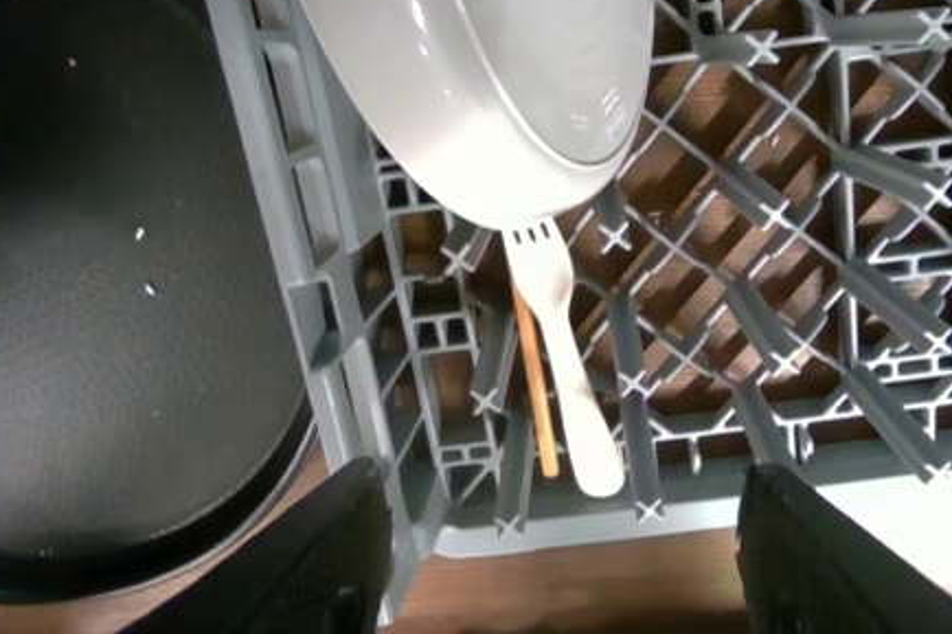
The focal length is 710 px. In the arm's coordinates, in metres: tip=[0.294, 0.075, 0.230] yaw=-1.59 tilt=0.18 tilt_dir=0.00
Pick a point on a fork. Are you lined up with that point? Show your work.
Fork: pixel (538, 257)
Spot straight below the gripper: (570, 192)
Gap right in the picture ~ -0.014 m
Gap up in the picture ~ -0.022 m
Picture right, in the arm's axes = (cos(yaw), sin(yaw)) = (cos(-1.59), sin(-1.59)) = (-0.019, -1.000)
Picture up, in the arm's axes = (-sin(yaw), cos(yaw)) = (1.000, -0.019)
Move = gap right * picture right + gap up * picture up = -0.014 * (-0.019, -1.000) + (-0.022) * (1.000, -0.019) = (-0.022, 0.014) m
Goal = tip + move = (0.294, 0.075) + (-0.022, 0.014) = (0.272, 0.089) m
Length of the move = sqrt((-0.022)**2 + 0.014**2) = 0.026 m
Lined up (within 0.02 m)? 0.026 >= 0.02, so no
